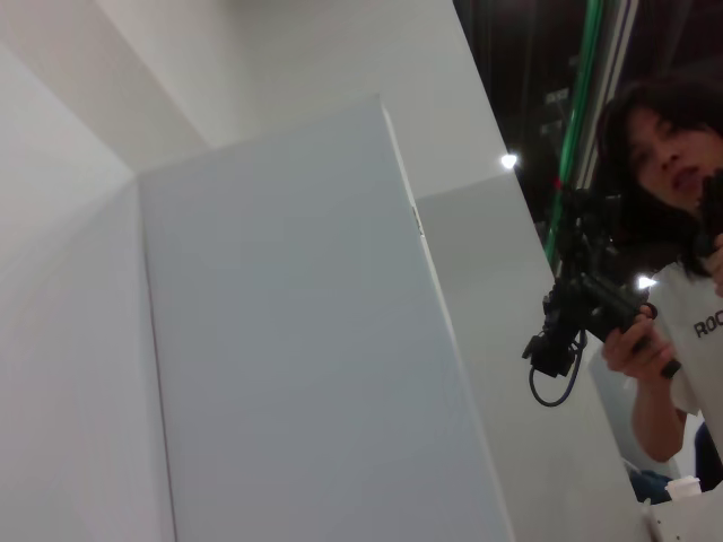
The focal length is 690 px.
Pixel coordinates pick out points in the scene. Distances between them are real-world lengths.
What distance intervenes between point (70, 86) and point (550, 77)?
505.5 centimetres

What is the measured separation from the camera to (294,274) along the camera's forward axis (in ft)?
3.07

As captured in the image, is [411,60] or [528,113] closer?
[411,60]

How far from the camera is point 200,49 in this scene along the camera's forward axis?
2043 mm

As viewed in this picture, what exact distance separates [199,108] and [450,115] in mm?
959

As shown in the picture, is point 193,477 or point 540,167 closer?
point 193,477

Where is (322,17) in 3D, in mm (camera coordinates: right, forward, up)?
(-124, 2724, 1014)

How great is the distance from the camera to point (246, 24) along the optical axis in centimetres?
279.1

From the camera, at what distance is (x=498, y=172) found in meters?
2.30

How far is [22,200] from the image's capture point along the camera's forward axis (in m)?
0.71

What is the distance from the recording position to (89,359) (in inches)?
29.72

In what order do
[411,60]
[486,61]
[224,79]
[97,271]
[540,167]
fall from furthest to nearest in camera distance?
1. [540,167]
2. [486,61]
3. [411,60]
4. [224,79]
5. [97,271]

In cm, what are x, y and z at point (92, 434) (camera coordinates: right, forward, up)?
(-27.1, 71.8, -16.5)

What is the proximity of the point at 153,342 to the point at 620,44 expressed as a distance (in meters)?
4.50

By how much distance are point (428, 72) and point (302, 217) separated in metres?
1.73

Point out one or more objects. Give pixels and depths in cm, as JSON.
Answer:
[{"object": "person", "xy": [667, 294], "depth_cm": 113.2}]

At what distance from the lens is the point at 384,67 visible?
257.7 cm

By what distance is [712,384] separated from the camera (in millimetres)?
1038
